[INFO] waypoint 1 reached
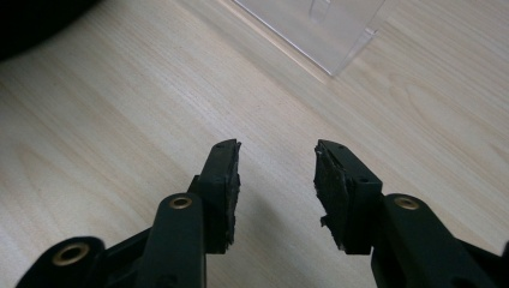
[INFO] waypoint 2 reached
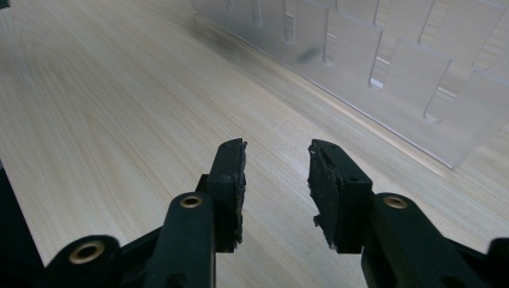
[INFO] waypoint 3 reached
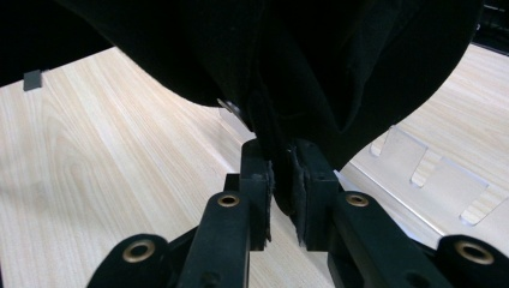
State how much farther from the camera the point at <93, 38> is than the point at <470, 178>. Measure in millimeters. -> approximately 250 mm
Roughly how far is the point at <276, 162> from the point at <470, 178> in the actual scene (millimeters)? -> approximately 153 mm
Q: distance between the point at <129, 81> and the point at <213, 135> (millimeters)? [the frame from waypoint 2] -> approximately 107 mm
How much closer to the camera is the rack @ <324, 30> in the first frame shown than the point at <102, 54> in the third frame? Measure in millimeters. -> 242 mm
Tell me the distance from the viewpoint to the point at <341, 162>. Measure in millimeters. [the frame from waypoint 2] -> approximately 86 mm
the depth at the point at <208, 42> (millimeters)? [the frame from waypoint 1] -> approximately 169 mm
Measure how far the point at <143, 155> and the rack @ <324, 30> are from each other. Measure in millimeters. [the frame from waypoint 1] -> approximately 125 mm
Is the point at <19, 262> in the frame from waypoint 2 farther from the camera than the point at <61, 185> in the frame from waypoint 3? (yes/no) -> no
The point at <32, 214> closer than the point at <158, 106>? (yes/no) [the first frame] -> yes
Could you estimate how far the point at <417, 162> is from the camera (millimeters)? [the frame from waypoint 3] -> approximately 192 mm
